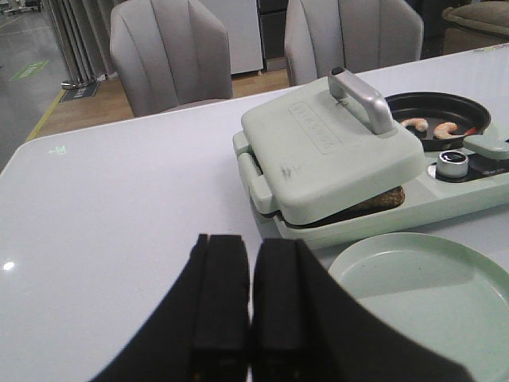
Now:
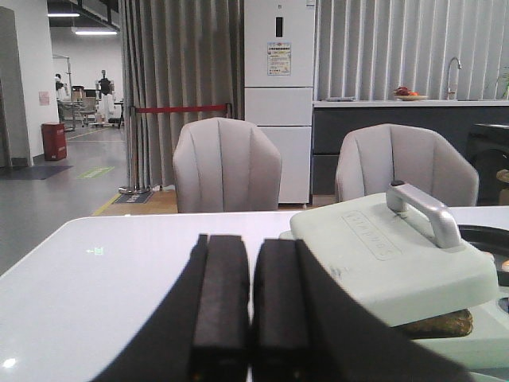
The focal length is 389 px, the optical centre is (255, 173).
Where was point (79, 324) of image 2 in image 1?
[63, 251]
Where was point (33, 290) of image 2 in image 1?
[8, 227]
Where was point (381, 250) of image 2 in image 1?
[325, 143]
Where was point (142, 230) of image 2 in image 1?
[98, 143]
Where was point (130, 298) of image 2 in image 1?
[104, 217]
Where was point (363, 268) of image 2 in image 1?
[309, 165]
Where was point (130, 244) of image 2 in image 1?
[90, 161]
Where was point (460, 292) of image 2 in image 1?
[392, 174]
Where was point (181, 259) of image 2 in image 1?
[144, 168]
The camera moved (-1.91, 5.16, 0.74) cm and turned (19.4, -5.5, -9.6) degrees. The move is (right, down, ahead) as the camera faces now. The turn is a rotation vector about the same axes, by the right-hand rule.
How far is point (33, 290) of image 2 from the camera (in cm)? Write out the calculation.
In image 1: (8, 227)
Lens distortion: small
With the camera's turn undone = (8, 227) rotated by (-19.4, 5.5, 9.6) degrees = (22, 323)
Parallax in y = 323 - 290 = 33 px
Pixels from centre = 323 - 173 = 150 px
Depth = (focal length × move down - pixels from centre × move ahead) / parallax = (389 × 5.16 - 150 × 0.74) / 33 = (2007.24 - 111) / 33 = 1896.24 / 33 = 57.5 cm
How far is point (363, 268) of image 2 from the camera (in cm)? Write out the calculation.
In image 1: (309, 165)
Lens distortion: small
With the camera's turn undone = (309, 165) rotated by (-19.4, 5.5, 9.6) degrees = (341, 315)
Parallax in y = 315 - 268 = 47 px
Pixels from centre = 315 - 173 = 142 px
Depth = (focal length × move down - pixels from centre × move ahead) / parallax = (389 × 5.16 - 142 × 0.74) / 47 = (2007.24 - 105.08) / 47 = 1902.16 / 47 = 40.5 cm
